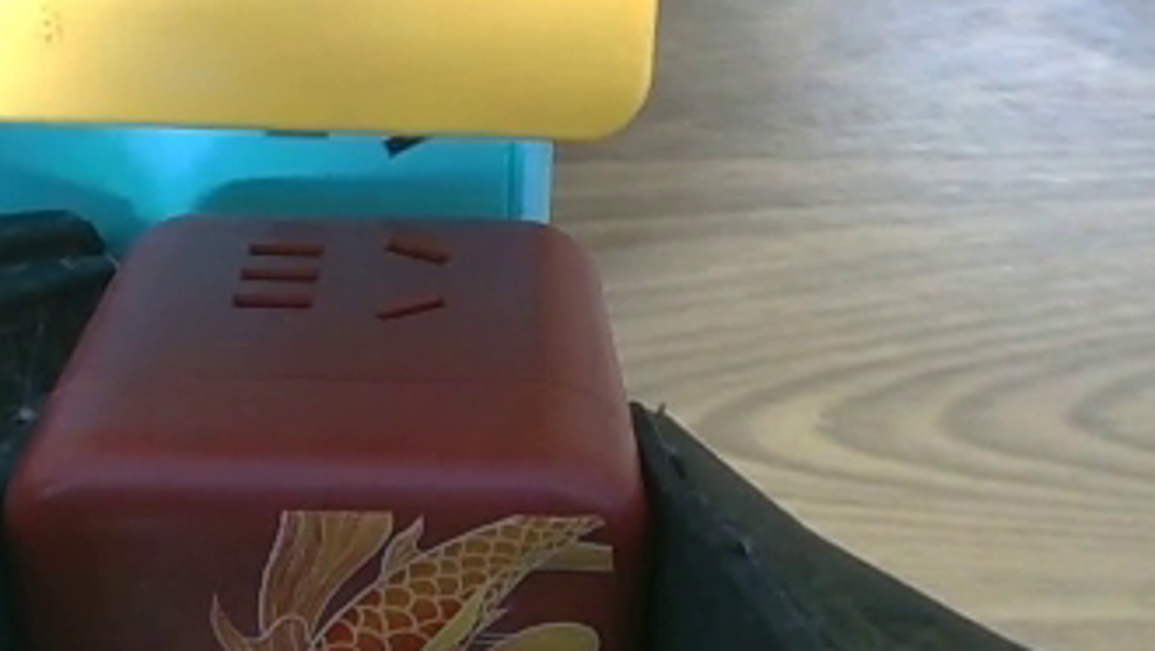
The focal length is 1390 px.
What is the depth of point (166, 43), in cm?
11.7
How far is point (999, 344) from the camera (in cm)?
22.3
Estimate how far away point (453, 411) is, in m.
0.12
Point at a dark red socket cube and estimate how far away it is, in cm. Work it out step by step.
Location: (330, 498)
Endpoints: (14, 571), (641, 579)
Size in pixels = √((641 − 14)² + (579 − 571)²) = 627 px
Physical size ≈ 5.4 cm
Distance from the camera = focal length × physical size ÷ size in pixels = 1390 × 5.4 ÷ 627 = 12.0 cm
